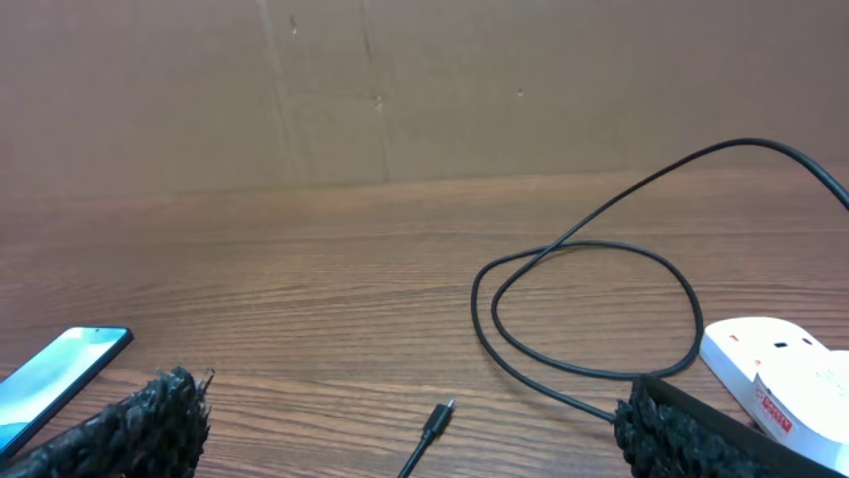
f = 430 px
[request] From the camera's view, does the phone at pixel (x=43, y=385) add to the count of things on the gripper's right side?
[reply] no
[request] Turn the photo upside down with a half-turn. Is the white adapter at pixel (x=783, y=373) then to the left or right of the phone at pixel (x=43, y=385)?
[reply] left
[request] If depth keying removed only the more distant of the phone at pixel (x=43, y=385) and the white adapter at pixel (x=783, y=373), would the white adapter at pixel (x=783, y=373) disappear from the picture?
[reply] no
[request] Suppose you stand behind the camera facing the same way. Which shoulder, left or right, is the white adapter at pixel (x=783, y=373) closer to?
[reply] right
